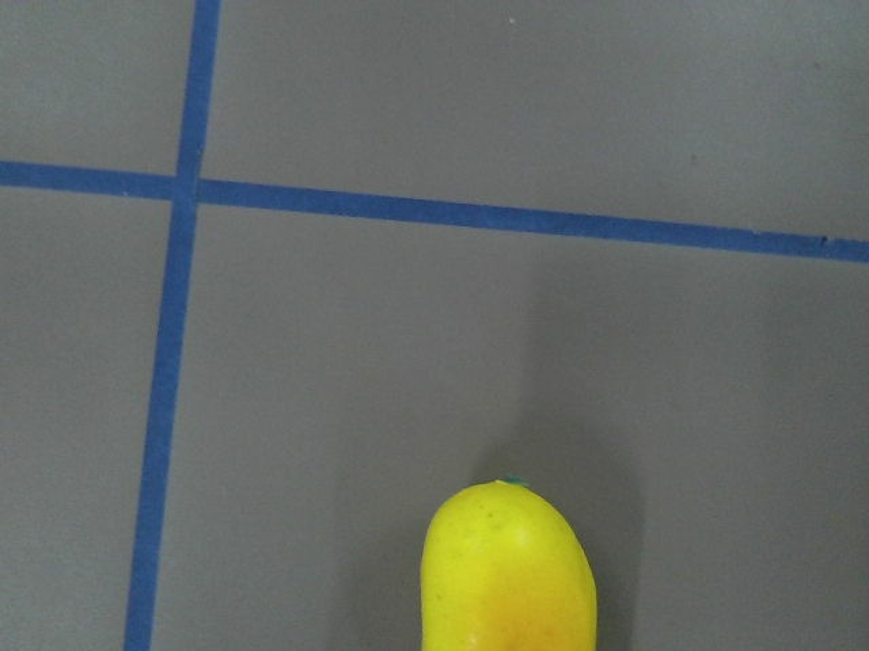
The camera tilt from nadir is 5°.
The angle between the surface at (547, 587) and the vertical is 72°.
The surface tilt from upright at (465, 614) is 69°.
